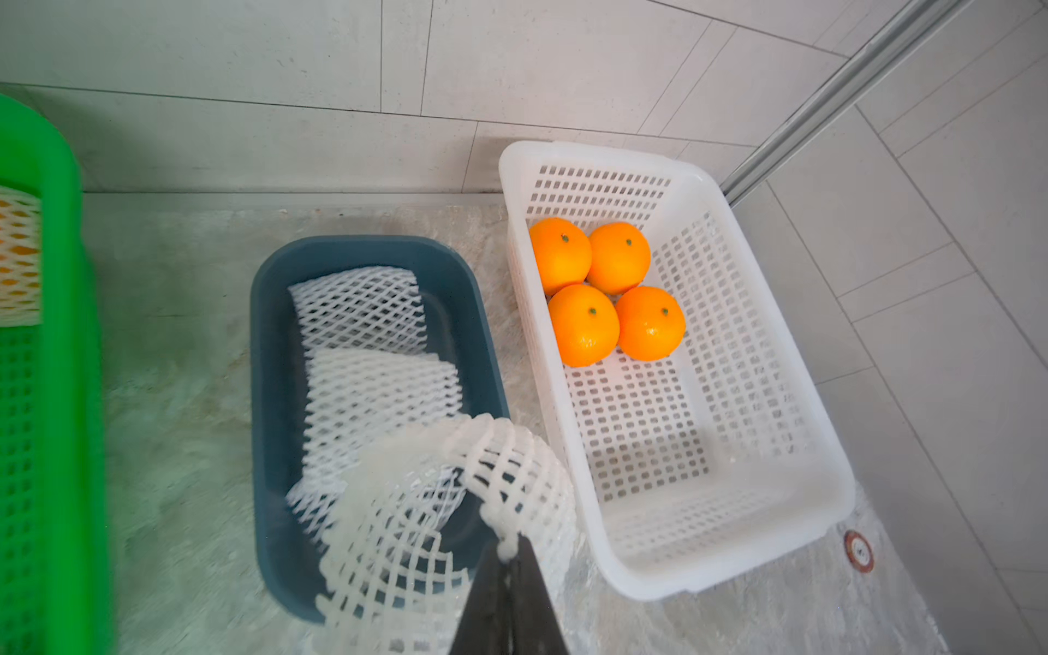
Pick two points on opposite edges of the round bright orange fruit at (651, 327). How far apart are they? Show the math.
Physical size ~ 6.8 cm
Endpoints: (648, 287), (654, 360)
Apparent size = sqrt((654 - 648)**2 + (360 - 287)**2) = 73 px
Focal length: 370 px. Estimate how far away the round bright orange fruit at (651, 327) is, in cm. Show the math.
Depth = focal length * physical size / apparent size = 370 * 6.8 / 73 = 34.5 cm
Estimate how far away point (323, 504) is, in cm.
23.8
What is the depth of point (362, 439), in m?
0.25
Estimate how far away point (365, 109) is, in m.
0.33
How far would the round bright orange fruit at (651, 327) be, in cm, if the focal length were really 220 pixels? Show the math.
Depth = focal length * physical size / apparent size = 220 * 6.8 / 73 = 20.5 cm
